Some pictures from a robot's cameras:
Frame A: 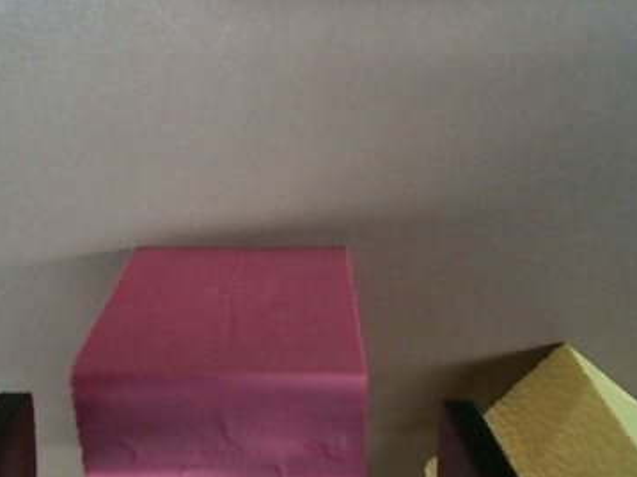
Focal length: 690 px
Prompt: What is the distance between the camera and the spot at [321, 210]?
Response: The depth is 18.8 centimetres.

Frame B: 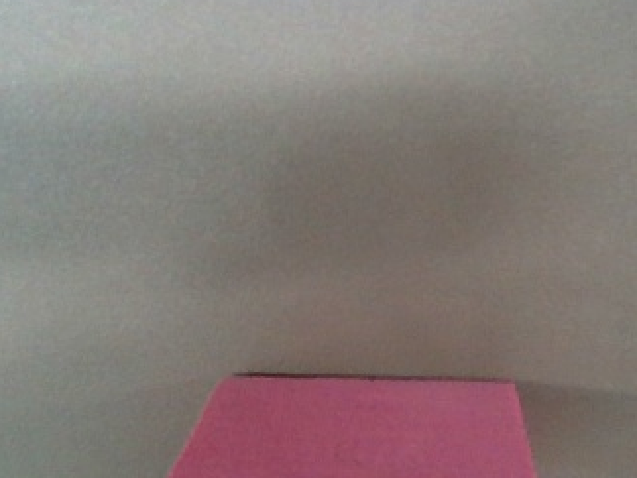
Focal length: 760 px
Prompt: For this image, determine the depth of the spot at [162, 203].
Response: About 14.4 centimetres from the camera.

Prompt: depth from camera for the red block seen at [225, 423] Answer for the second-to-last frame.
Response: It's roughly 14.0 centimetres from the lens.

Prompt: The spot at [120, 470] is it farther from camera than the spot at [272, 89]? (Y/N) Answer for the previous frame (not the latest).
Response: N

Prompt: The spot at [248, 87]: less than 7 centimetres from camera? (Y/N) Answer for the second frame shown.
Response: N

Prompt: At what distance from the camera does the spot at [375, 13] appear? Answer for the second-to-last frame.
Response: The depth is 16.7 centimetres.

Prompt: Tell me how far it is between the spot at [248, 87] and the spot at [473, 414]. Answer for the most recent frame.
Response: About 7.1 centimetres, straight-line.

